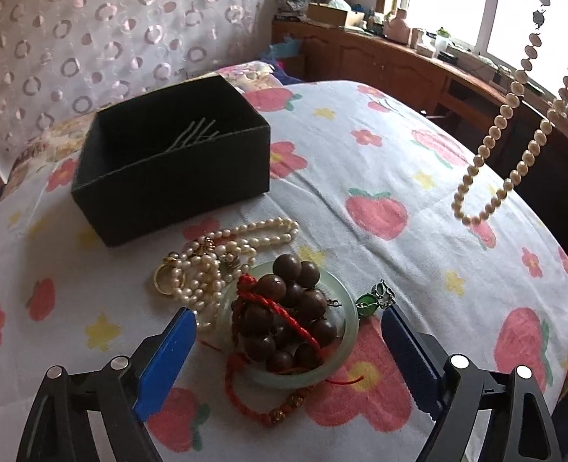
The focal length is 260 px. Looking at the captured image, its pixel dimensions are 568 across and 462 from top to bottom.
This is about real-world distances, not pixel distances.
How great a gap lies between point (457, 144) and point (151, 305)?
1.236 feet

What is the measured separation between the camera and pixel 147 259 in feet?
0.494

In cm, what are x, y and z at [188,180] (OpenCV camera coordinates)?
(-5.8, -3.1, 14.8)

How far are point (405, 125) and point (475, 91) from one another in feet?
3.241

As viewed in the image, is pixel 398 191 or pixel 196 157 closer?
pixel 196 157

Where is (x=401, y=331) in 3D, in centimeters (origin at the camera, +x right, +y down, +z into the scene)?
(4.4, 3.7, 8.4)

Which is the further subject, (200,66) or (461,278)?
(200,66)

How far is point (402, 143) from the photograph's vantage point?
254mm

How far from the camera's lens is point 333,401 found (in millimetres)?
104

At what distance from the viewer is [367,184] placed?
20.4 centimetres

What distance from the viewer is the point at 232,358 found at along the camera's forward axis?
0.108 meters

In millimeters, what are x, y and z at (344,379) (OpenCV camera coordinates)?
(30, 74, 111)

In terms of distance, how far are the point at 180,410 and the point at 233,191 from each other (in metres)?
0.139

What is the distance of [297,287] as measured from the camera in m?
0.115

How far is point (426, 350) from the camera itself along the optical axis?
0.070 metres

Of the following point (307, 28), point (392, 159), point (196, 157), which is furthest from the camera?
point (307, 28)

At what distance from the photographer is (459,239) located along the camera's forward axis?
0.562 feet

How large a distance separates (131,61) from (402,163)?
1985 millimetres

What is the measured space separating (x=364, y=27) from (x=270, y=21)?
830 millimetres

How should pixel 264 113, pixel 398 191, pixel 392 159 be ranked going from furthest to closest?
1. pixel 264 113
2. pixel 392 159
3. pixel 398 191

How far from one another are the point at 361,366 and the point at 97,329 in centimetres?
15.4

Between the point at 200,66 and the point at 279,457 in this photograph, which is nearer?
the point at 279,457

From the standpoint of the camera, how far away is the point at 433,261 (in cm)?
15.8
